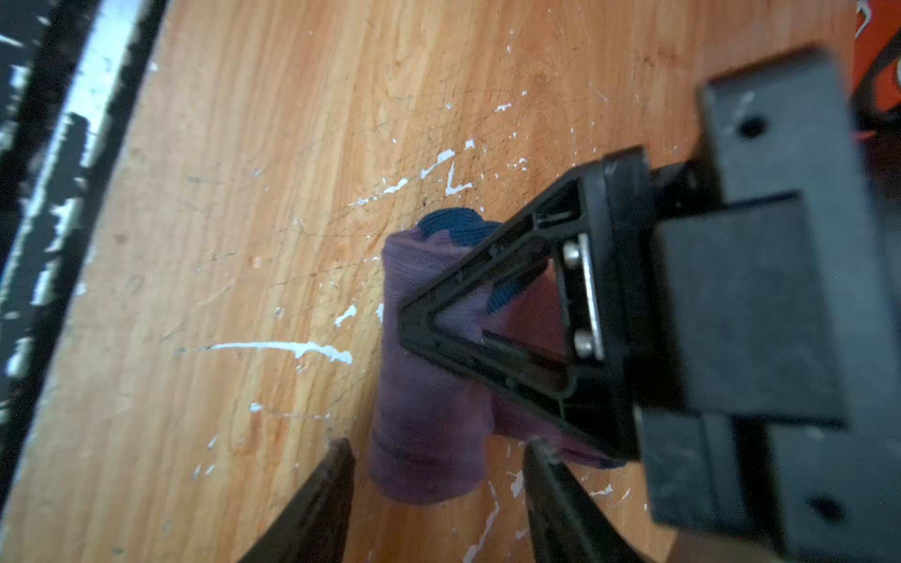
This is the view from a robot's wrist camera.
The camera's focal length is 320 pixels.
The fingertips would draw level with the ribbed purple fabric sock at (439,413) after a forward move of 0.8 inches.
